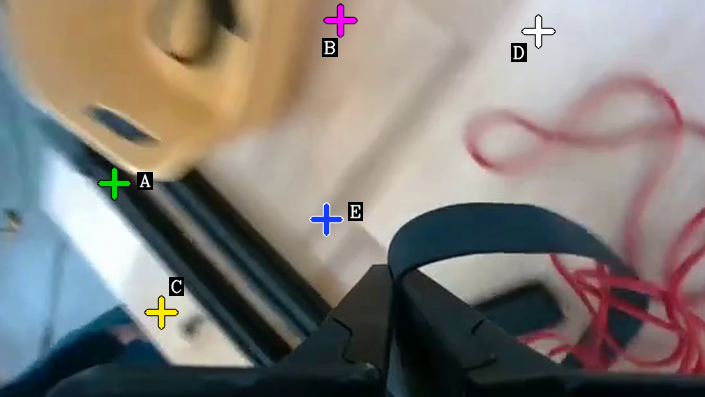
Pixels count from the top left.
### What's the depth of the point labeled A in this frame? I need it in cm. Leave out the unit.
29.0

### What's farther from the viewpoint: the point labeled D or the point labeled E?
point labeled E

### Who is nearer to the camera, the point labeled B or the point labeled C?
point labeled B

